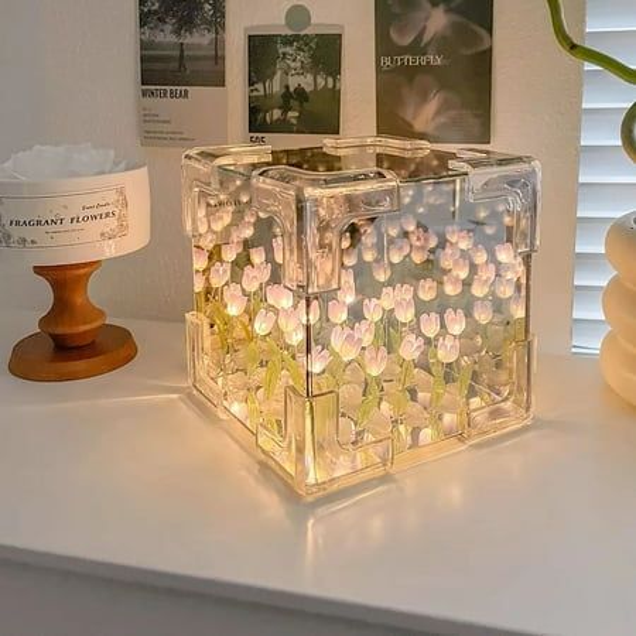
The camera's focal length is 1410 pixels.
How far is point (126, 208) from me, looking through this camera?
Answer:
28.1 in
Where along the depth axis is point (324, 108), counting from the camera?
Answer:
29.7 in
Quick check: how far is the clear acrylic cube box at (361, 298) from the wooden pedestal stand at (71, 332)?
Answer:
6.7 in
